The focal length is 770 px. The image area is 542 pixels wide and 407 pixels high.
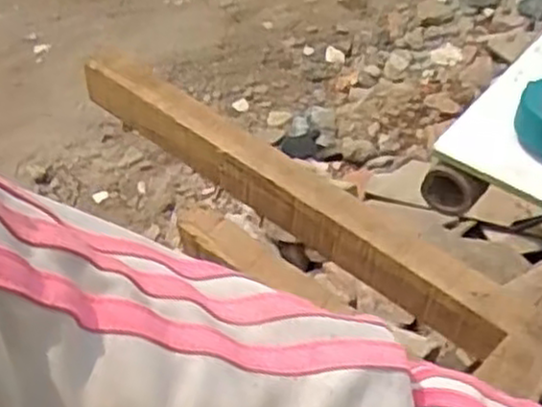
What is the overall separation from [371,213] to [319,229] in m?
0.051

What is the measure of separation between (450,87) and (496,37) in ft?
0.858

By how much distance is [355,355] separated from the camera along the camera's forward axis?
282 mm

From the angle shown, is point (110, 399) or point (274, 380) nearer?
point (110, 399)

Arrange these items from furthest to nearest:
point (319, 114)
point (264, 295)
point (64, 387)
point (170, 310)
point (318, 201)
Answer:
1. point (319, 114)
2. point (318, 201)
3. point (264, 295)
4. point (170, 310)
5. point (64, 387)

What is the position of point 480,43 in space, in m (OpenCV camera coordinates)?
(0.661, -0.505, 2.406)

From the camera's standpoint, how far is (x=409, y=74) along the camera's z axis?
227.8cm

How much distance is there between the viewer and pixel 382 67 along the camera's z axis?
2.345 meters

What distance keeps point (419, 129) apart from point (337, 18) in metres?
0.584

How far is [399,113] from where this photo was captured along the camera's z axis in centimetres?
218.0

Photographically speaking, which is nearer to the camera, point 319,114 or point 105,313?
point 105,313

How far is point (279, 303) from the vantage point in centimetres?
28.7

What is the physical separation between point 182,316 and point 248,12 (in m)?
2.285

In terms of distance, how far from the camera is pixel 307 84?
7.320ft

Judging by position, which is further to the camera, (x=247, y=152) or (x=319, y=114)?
(x=319, y=114)

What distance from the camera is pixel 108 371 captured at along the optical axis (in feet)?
0.778

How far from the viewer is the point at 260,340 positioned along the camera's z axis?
0.279 metres

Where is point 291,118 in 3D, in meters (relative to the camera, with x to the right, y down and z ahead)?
(0.056, -0.236, 2.134)

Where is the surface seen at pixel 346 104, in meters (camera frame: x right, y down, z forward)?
(0.216, -0.283, 2.186)

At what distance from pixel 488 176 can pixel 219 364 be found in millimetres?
424

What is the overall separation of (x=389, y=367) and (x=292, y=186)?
416 millimetres

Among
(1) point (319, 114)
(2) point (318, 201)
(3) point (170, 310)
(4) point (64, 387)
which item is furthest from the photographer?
(1) point (319, 114)

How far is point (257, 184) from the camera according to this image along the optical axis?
2.354 feet
